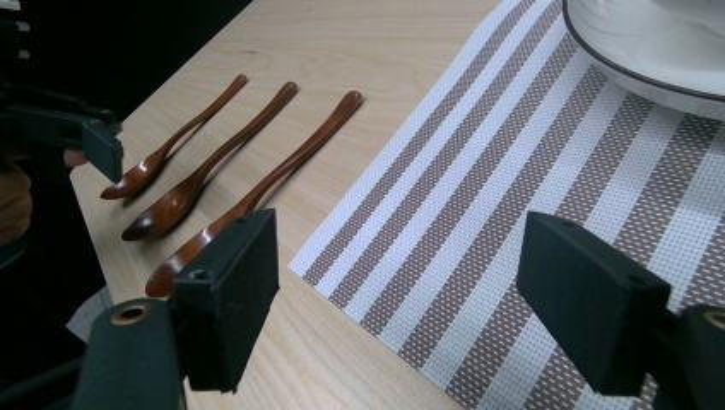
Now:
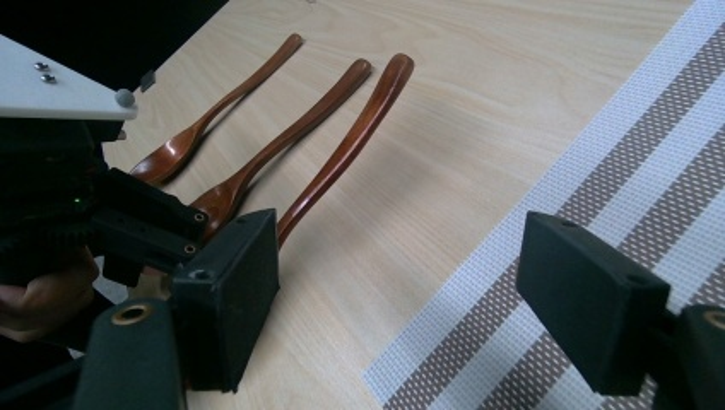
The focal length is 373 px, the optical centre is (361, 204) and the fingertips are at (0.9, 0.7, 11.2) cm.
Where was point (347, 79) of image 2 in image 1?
[279, 97]
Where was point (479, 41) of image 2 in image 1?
[369, 59]
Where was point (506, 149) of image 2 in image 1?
[383, 117]
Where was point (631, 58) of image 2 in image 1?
[452, 54]
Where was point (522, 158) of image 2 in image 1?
[391, 119]
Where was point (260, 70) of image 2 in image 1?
[214, 104]
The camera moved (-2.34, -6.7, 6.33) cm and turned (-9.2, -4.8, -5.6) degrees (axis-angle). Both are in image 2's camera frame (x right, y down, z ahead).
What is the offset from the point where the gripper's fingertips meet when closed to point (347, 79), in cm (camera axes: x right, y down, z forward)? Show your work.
Match in image 1: (279, 97)
Lens distortion: small
Corrected for the turn = (279, 97) rotated by (9.2, 4.8, 5.6) degrees = (321, 24)
Parallax in y = 24 - 79 = -55 px
Pixels from centre = 24 - 204 = -180 px
Depth = (focal length × move down - pixels from centre × move ahead) / parallax = (373 × (-6.7) - (-180) × 6.33) / (-55) = (-2499.1 - (-1139.4)) / (-55) = -1359.7 / (-55) = 24.7 cm
Right of the camera = (x - centre x) × depth / focal length = (347 - 361) × 24.7 / 373 = -0.9 cm
Down from the camera = (y - centre y) × depth / focal length = (79 - 204) × 24.7 / 373 = -8.3 cm
From the fingertips = (right, down, depth) - fingertips = (-0.9, -8.3, 24.7) - (0.9, 0.7, 11.2) = (-1.8, -9.0, 13.5) cm
Is that point where the fingertips would close? no
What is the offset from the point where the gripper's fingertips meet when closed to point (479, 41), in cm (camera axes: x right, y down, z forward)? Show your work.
Match in image 1: (369, 59)
Lens distortion: small
Corrected for the turn = (369, 59) rotated by (9.2, 4.8, 5.6) degrees = (421, -13)
Parallax in x = 421 - 479 = -58 px
Pixels from centre = 421 - 361 = 60 px
Depth = (focal length × move right - pixels from centre × move ahead) / parallax = (373 × (-2.34) - 60 × 6.33) / (-58) = (-872.82 - 379.8) / (-58) = -1252.62 / (-58) = 21.6 cm
Right of the camera = (x - centre x) × depth / focal length = (479 - 361) × 21.6 / 373 = 6.8 cm
Down from the camera = (y - centre y) × depth / focal length = (41 - 204) × 21.6 / 373 = -9.4 cm
From the fingertips = (right, down, depth) - fingertips = (6.8, -9.4, 21.6) - (0.9, 0.7, 11.2) = (5.9, -10.1, 10.4) cm
Is that point where the fingertips would close? no
